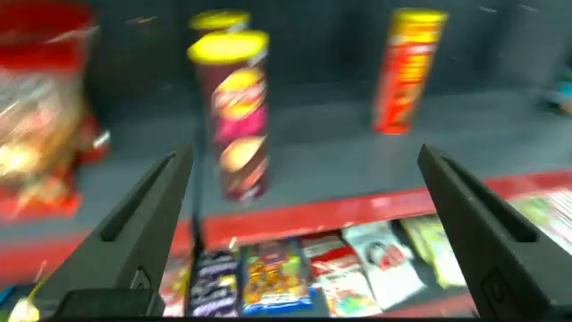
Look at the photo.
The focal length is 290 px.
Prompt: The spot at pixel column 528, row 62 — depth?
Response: around 0.719 m

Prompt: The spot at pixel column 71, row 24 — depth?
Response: around 0.466 m

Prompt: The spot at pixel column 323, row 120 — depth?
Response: around 0.602 m

